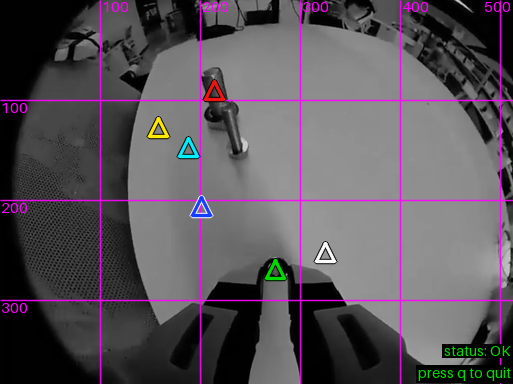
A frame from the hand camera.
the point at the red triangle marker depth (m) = 0.125
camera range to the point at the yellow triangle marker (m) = 0.178
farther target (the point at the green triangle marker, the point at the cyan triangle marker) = point at the cyan triangle marker
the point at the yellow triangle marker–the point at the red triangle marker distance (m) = 0.111
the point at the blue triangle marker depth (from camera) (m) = 0.142
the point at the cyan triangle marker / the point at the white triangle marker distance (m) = 0.169
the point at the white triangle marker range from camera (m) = 0.129
